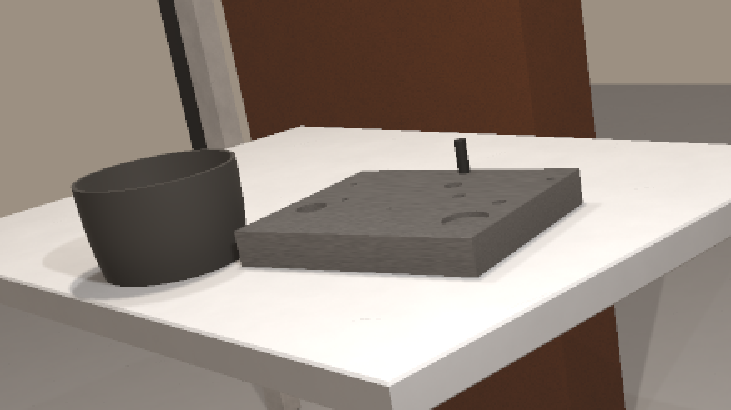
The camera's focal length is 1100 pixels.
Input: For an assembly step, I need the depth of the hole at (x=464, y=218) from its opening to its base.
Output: 4 mm.
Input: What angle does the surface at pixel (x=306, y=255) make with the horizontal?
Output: 90 degrees.
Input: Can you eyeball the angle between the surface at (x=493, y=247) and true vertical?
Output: 0 degrees.
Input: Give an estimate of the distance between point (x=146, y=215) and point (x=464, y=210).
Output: 241 mm.
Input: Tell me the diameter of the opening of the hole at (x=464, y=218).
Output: 35 mm.
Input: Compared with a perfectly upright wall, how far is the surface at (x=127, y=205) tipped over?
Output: 1 degree.
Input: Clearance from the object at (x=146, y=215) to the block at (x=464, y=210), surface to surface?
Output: 11 mm.
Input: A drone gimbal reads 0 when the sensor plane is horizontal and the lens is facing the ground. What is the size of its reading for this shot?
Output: 76 degrees.
